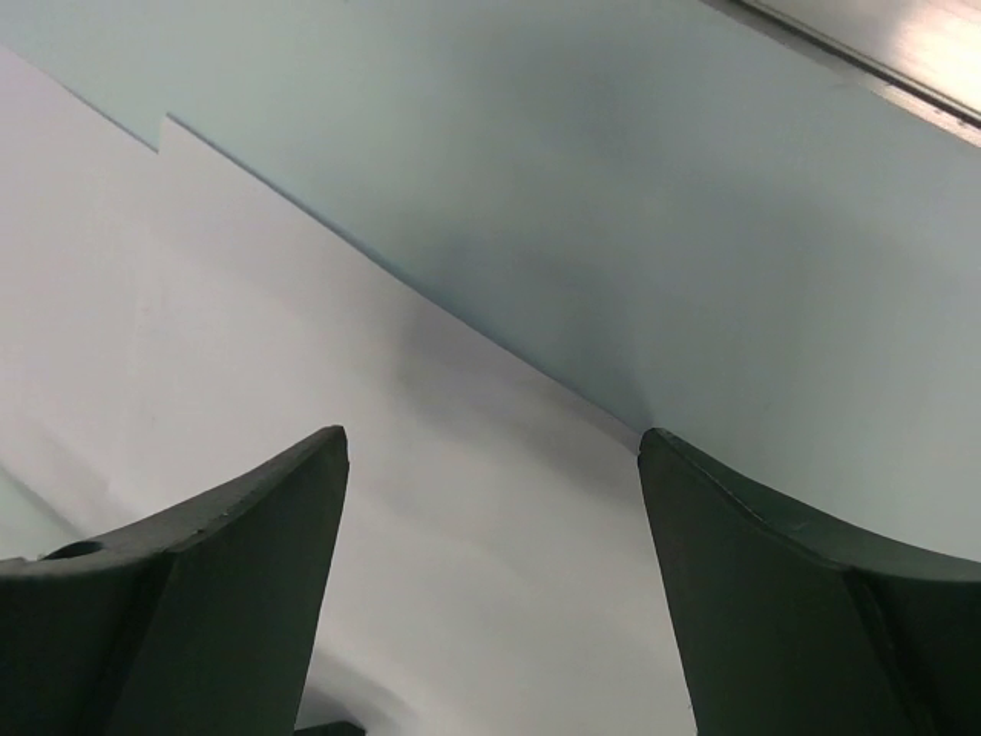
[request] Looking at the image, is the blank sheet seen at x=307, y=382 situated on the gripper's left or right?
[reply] left
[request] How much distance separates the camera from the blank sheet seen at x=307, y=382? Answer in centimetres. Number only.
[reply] 21.0
